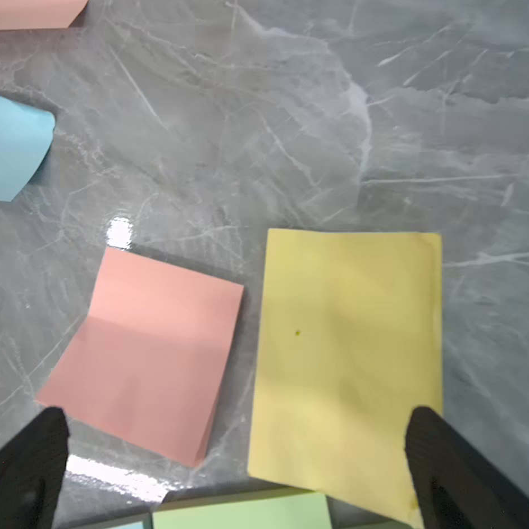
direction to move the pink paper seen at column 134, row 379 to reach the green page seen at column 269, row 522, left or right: right
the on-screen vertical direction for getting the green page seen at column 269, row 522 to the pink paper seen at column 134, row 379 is up
